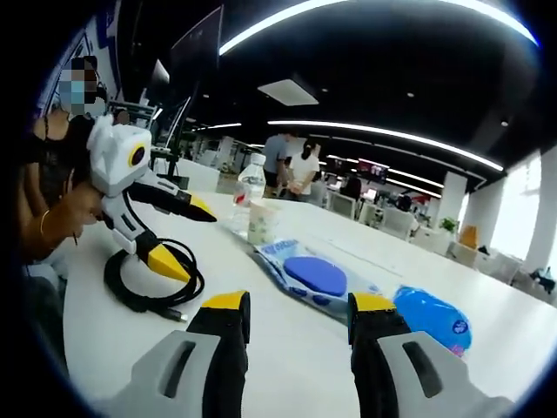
The 3D distance between pixel 174,260 and pixel 234,325 comes to 5 inches.
Out of pixel 454,195 and pixel 328,270, the one further from the camera is pixel 454,195.
Seen from the camera, pixel 278,55 lies at a depth of 91 inches.
The direct distance between pixel 278,55 and pixel 454,195 works out to 220 inches.
Checking pixel 174,260 against pixel 264,217, the farther from the camera turns out to be pixel 264,217.
The straight-line distance between pixel 328,270 and pixel 264,217 is 6 inches.
Judging by eye, pixel 234,325 is 3 inches from the camera.
The depth of pixel 309,282 is 10 inches.
